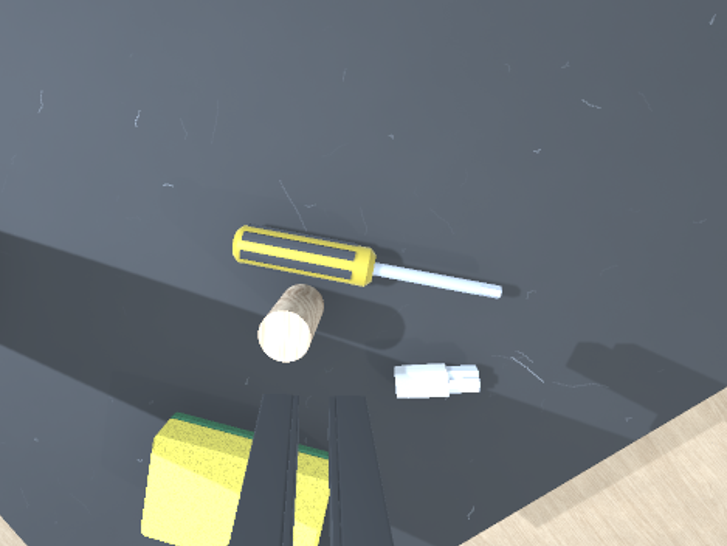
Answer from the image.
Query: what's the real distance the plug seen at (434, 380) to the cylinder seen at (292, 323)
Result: 83 millimeters
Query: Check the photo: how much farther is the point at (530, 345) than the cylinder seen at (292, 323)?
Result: 49 millimeters
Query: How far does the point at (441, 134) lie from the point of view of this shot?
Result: 224 millimeters
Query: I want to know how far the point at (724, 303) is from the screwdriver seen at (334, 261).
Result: 187 millimeters
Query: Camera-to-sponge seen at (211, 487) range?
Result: 241 millimeters
